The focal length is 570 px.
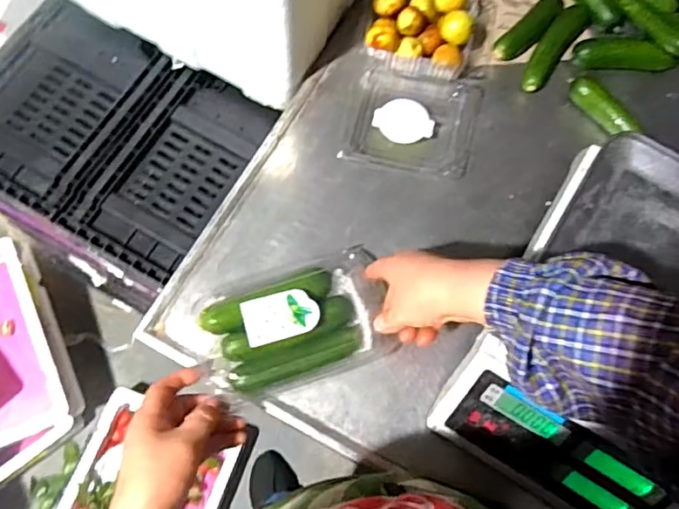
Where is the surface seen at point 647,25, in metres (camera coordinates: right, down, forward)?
(0.348, -0.259, 0.652)

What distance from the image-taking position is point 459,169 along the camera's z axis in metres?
0.626

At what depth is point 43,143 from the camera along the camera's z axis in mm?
692

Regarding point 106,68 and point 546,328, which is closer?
point 546,328

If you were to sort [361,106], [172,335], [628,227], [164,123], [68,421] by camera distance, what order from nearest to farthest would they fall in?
[628,227]
[172,335]
[361,106]
[164,123]
[68,421]

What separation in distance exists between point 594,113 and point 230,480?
0.986m

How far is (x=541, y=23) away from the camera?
66.6cm

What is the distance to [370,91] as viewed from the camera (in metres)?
0.644

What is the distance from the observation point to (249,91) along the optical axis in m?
0.699

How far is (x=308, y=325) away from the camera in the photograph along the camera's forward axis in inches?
20.43

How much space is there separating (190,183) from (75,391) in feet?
2.348

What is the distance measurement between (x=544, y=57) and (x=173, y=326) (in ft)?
1.638

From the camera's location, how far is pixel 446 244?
60.3 cm

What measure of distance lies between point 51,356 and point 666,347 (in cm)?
116.4

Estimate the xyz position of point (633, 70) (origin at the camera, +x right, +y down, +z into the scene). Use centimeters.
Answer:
(34.3, -21.5, 67.3)

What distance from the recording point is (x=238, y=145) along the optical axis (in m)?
0.719

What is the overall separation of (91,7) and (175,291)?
41.1cm

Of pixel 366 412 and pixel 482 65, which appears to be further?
pixel 482 65

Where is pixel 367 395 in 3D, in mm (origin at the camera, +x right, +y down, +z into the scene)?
(26, 134, 548)

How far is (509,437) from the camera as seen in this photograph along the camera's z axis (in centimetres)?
50.7

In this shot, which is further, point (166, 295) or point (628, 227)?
point (166, 295)

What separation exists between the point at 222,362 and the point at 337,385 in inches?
4.38

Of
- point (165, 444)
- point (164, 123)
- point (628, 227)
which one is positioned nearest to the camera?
point (165, 444)
